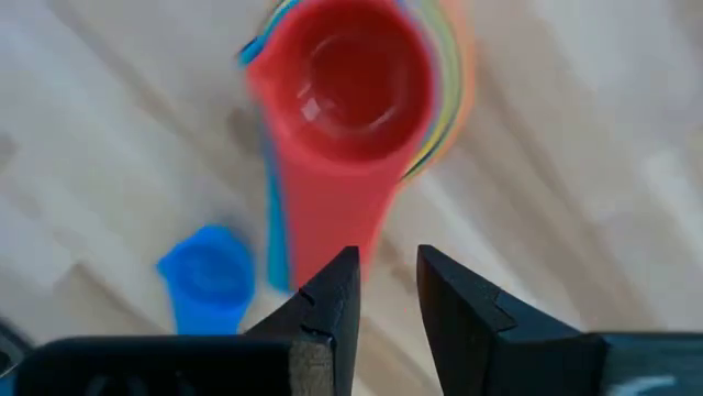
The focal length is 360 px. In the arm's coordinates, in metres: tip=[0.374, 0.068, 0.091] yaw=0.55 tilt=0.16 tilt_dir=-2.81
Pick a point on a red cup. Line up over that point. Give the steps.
Red cup: pixel (357, 81)
Going straight down, the gripper lands at: (403, 177)
Error right in the picture ≈ -0.019 m
Error up in the picture ≈ 0.051 m
Picture right, in the arm's axes = (cos(yaw), sin(yaw)) = (cos(0.55), sin(0.55)) = (0.853, 0.523)
Picture up, in the arm's axes = (-sin(yaw), cos(yaw)) = (-0.523, 0.853)
Move = error right × picture right + error up × picture up = -0.019 × (0.853, 0.523) + 0.051 × (-0.523, 0.853) = (-0.043, 0.034) m
Target = tip + move = (0.374, 0.068) + (-0.043, 0.034) = (0.331, 0.102) m
Distance to move = √((-0.043)² + 0.034²) = 0.055 m
Lined up before moving (within 0.02 m)? 0.055 ≥ 0.02, so no
